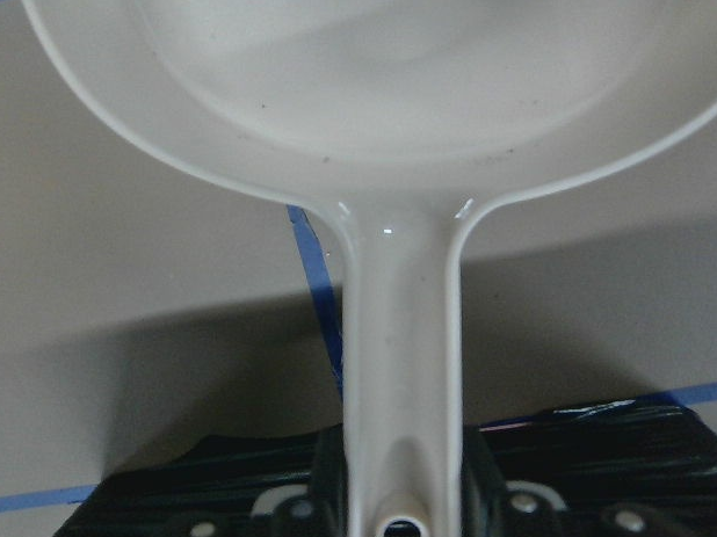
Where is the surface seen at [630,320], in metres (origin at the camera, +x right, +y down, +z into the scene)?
(0.119, 0.023, 0.236)

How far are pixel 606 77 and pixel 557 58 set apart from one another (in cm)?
1.9

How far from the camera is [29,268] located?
0.244 m

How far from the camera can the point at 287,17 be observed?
0.189 m

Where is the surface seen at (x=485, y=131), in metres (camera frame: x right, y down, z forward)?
(0.047, -0.050, 0.198)

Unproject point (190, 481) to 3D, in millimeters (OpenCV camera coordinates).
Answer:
(-79, 101, 254)

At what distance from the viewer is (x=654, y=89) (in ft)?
0.588

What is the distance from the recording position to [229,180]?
0.180 m

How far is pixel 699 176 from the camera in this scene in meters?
0.215

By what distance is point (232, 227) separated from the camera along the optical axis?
0.233m

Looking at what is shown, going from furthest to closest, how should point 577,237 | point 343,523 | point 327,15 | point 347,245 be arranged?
point 577,237, point 327,15, point 347,245, point 343,523

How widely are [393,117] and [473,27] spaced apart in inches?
1.61

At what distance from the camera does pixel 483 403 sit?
254 mm

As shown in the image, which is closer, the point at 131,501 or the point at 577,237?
the point at 577,237

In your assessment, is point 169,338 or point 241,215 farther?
point 169,338

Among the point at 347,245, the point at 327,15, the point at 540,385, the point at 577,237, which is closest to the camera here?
the point at 347,245

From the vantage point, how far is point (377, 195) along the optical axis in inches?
6.50

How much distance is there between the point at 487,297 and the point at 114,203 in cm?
16.7

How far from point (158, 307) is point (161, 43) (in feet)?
0.377

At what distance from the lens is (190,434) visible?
0.269 m

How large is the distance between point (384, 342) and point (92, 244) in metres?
0.161

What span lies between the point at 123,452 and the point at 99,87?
190mm

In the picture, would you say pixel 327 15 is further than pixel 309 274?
No
